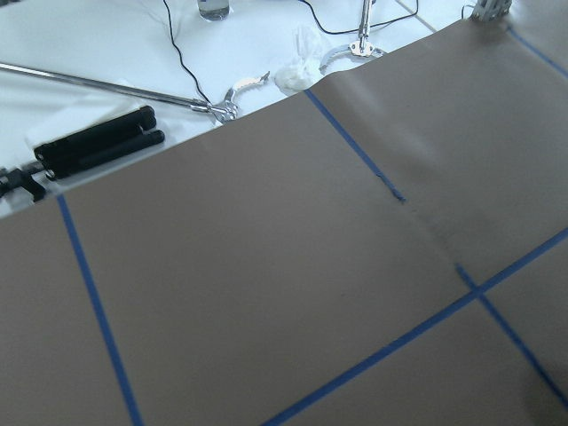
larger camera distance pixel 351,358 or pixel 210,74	Pixel 210,74
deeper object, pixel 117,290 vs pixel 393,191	Pixel 393,191
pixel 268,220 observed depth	52.8 cm
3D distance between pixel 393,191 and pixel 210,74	41.2 cm
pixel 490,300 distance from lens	51.4 cm
